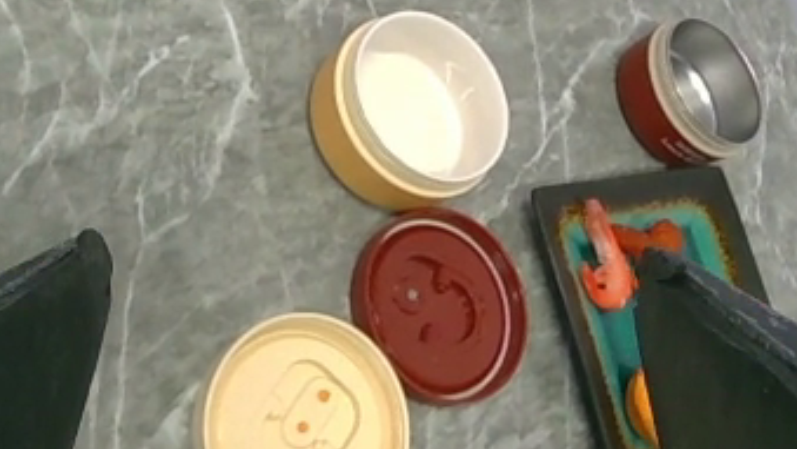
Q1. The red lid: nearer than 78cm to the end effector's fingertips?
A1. Yes.

